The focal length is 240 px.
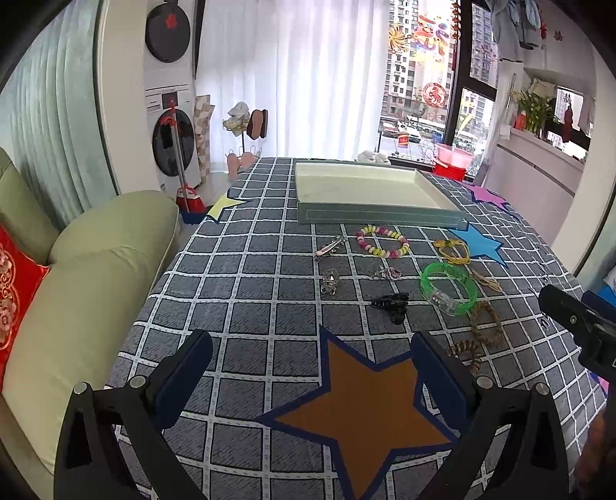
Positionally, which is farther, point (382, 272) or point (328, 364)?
point (382, 272)

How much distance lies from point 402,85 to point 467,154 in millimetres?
829

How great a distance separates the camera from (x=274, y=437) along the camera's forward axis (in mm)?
133

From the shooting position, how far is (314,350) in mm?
192

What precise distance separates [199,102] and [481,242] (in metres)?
1.98

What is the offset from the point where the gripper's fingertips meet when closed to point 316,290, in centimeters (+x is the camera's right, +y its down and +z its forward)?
(0.6, -0.6, 11.5)

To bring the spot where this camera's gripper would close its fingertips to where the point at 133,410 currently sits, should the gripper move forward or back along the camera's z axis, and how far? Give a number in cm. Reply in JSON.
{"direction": "back", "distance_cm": 8.5}

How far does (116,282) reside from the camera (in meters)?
0.35

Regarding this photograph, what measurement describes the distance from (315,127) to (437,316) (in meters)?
1.92

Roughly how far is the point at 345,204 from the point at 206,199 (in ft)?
5.21

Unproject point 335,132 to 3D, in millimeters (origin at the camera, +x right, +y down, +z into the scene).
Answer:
(208, -1081, 1744)

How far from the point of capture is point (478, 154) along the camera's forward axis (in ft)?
5.82

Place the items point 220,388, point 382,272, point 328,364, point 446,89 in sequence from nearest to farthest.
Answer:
point 220,388 → point 328,364 → point 382,272 → point 446,89

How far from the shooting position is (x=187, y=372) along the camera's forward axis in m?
0.08

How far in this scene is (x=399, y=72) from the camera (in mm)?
1438

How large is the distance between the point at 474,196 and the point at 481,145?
2.02 metres

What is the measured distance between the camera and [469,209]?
1.428 feet

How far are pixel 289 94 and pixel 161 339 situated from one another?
1979mm

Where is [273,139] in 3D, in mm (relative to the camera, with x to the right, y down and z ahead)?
(-317, -1051, 1817)

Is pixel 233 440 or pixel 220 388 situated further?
pixel 220 388

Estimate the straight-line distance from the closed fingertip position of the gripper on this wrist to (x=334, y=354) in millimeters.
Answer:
76

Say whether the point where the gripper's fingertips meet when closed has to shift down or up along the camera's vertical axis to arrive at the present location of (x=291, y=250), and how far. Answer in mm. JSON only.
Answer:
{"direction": "up", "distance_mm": 51}

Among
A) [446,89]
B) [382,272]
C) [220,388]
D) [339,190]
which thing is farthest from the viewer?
[446,89]

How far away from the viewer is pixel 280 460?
11.9 cm

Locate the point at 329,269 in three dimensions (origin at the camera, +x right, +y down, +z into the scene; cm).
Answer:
(2.2, 0.7, 27.0)

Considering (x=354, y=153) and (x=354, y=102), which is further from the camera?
(x=354, y=153)

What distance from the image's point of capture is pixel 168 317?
20.5 cm
